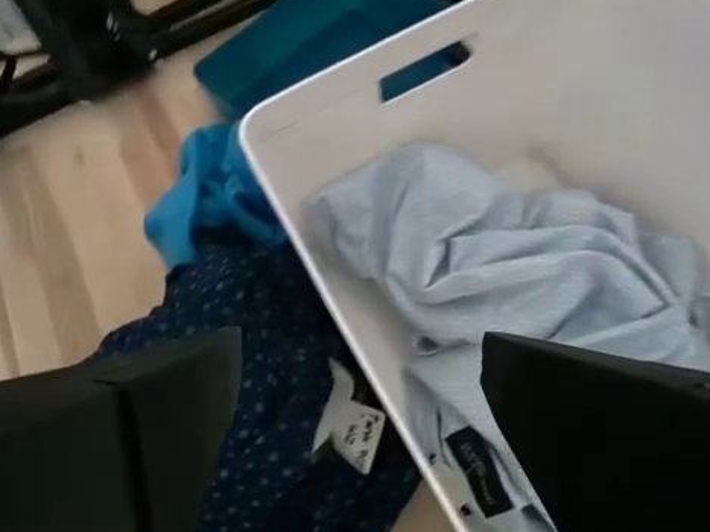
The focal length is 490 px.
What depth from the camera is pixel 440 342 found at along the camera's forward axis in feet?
1.31

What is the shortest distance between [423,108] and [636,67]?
0.511 ft

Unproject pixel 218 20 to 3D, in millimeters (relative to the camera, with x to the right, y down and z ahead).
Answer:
(-192, -344, 675)

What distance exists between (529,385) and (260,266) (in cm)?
29.6

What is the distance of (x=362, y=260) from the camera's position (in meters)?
0.42

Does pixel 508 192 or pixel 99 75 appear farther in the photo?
pixel 99 75

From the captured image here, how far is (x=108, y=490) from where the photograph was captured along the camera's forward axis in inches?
2.20

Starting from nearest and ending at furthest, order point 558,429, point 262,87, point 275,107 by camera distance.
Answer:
point 558,429 → point 275,107 → point 262,87

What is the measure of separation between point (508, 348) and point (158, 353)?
7.0cm

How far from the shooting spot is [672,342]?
0.36 m

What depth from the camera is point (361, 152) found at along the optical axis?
0.40 m

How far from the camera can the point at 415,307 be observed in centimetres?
40.0

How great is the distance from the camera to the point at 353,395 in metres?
0.40

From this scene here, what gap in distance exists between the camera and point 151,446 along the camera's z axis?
6.6 centimetres

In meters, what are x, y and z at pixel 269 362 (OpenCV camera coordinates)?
(-0.056, 0.063, 0.320)

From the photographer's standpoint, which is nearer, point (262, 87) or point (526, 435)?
point (526, 435)

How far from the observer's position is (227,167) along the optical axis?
0.48 meters

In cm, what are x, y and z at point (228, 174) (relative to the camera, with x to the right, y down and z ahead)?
(-12.4, -9.0, 47.6)

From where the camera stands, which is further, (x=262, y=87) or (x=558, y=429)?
(x=262, y=87)

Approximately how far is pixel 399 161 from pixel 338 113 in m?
0.08

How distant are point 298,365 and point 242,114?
0.37 m

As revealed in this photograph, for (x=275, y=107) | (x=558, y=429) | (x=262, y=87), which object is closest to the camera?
(x=558, y=429)

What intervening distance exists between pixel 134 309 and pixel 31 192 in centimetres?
23.5
